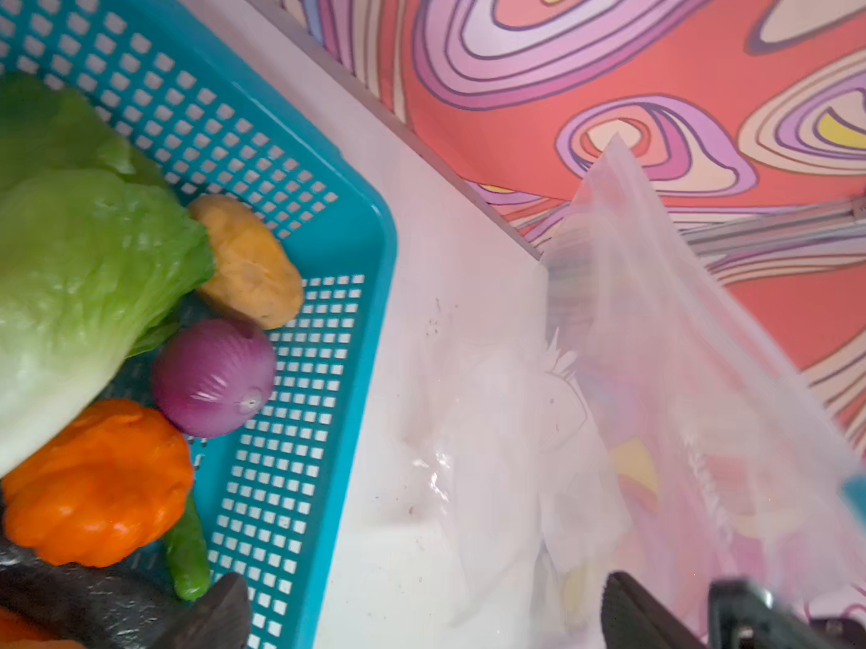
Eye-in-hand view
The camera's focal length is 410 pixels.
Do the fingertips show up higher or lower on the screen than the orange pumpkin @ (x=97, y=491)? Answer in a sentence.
In the image, the fingertips appear lower than the orange pumpkin @ (x=97, y=491).
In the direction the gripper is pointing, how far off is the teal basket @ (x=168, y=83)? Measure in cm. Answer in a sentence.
The fingertips would draw level with the teal basket @ (x=168, y=83) after a forward move of 19.4 cm.
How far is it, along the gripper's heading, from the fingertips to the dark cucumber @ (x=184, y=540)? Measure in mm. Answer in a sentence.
The approach-axis offset between the TCP and the dark cucumber @ (x=184, y=540) is 129 mm.
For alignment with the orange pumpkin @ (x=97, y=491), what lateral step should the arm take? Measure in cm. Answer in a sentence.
The lateral move that lines the hand up with the orange pumpkin @ (x=97, y=491) is 15.1 cm left.
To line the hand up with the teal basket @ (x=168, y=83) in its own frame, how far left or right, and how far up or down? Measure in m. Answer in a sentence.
To center the teal basket @ (x=168, y=83) on the tool axis, the gripper moves 0.130 m left and 0.113 m up.
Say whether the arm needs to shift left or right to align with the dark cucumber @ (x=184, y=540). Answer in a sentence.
To reach the dark cucumber @ (x=184, y=540), the hand has to go left.
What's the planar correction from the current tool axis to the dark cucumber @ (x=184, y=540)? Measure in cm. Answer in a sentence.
The sideways and vertical offset from the gripper's axis to the dark cucumber @ (x=184, y=540) is 15.1 cm left and 12.6 cm down.
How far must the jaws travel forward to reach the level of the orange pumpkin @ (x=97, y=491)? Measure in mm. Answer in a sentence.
Looking down the gripper's axis, the fingertips are behind the orange pumpkin @ (x=97, y=491) by 88 mm.
